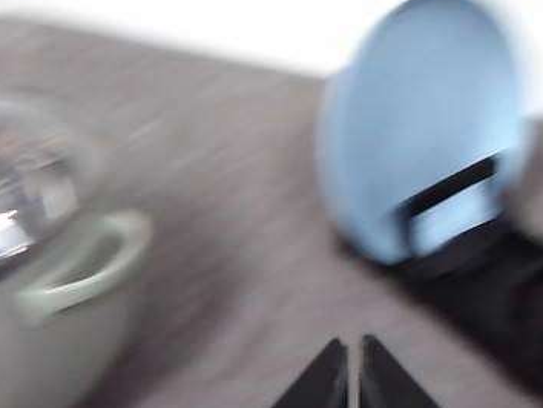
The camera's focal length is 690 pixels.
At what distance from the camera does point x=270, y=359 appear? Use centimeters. Estimated at 47.6 centimeters.
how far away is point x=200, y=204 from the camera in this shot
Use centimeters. It's about 63.5 centimeters away.
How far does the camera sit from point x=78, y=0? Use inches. I'd say 39.8 inches.
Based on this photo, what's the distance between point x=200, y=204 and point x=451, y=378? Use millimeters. Close to 285 millimeters.
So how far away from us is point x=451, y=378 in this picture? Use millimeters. Roughly 447 millimeters.
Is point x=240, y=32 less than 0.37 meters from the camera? No.
